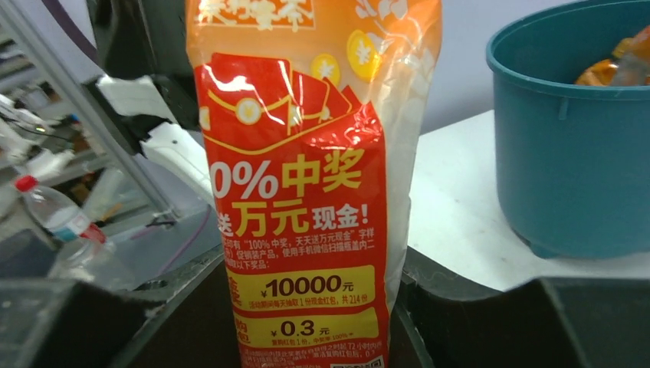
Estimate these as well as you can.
distance camera to the spot at (350, 215) (m) = 0.066
range the spot at (350, 215) to the spot at (346, 296) (m) = 0.018
the spot at (319, 334) camera range (m) = 0.071
direct distance the spot at (492, 233)–the spot at (319, 334) (m) = 0.520
range to the spot at (380, 266) (m) = 0.070
the spot at (346, 296) distance from viewpoint (m) = 0.070
